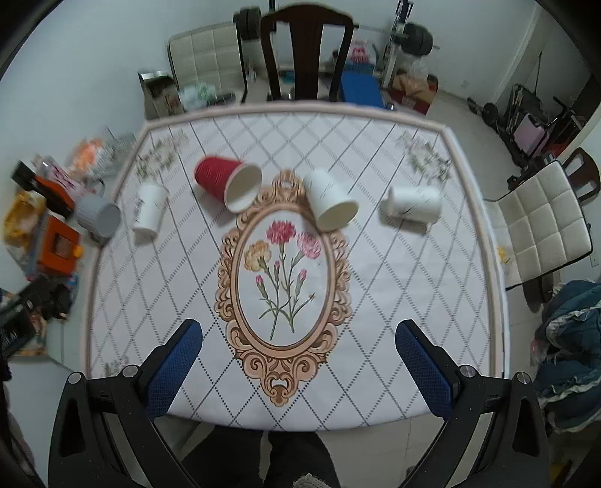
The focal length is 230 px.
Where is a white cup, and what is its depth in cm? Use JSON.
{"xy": [331, 204], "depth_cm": 33.8}
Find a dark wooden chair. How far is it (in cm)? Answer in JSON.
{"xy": [305, 57], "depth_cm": 80.2}
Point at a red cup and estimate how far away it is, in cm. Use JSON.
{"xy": [226, 182], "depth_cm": 33.7}
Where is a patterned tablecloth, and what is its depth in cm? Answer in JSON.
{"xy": [376, 301], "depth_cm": 35.8}
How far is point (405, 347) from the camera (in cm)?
9.7
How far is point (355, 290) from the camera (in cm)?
36.4
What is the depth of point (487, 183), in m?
1.386
